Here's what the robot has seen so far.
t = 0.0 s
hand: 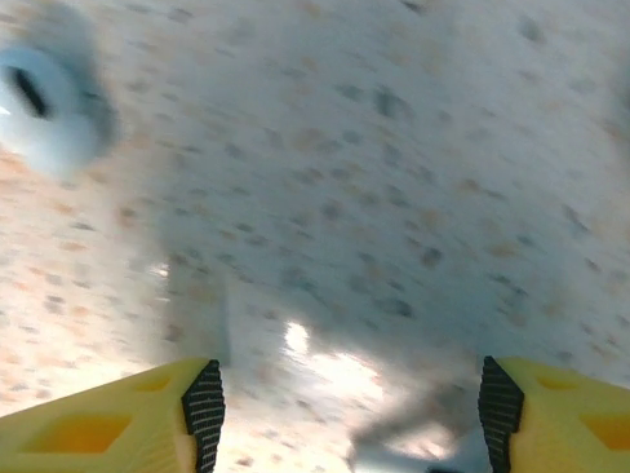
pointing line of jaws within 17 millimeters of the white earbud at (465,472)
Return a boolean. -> false
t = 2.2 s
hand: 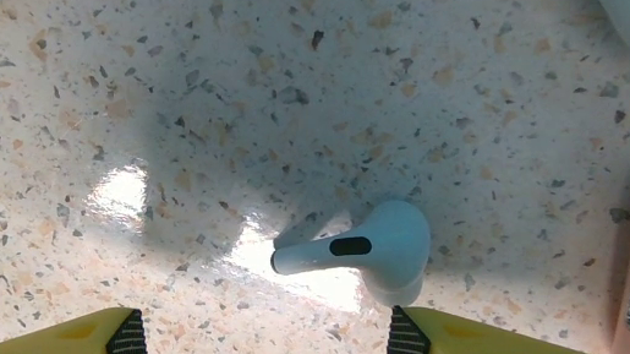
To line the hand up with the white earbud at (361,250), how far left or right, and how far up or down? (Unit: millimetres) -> right 18 millimeters, then up 15 millimeters
